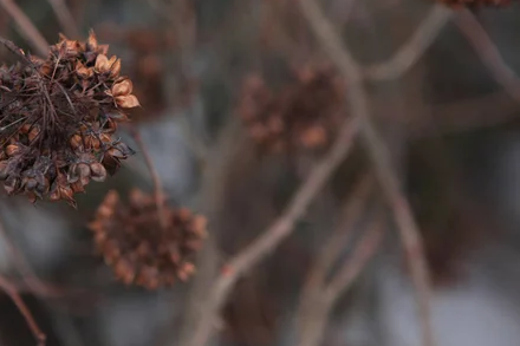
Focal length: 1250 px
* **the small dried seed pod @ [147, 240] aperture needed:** 3.4cm
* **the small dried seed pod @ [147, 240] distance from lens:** 40.4cm
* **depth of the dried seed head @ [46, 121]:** 32.0cm
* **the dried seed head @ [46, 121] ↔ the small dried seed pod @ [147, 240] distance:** 9.6cm
